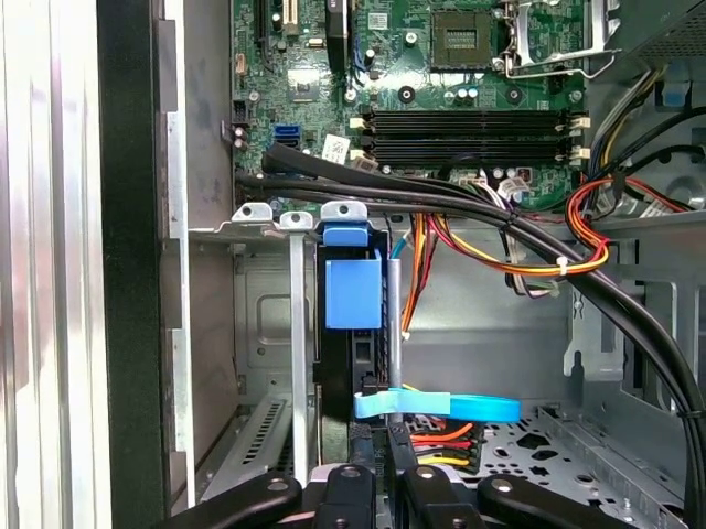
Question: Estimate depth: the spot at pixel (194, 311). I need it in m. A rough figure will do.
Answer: I'd say 0.23 m.

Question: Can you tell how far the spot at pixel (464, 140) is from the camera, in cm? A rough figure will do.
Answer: Somewhere near 30 cm.

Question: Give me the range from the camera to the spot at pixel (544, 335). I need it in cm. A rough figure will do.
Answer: Maybe 33 cm.

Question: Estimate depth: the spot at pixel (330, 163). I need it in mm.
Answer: 234 mm or so.

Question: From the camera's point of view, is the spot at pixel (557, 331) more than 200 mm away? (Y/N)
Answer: Y

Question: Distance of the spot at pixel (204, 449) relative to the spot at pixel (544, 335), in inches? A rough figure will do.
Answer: Roughly 10 in.

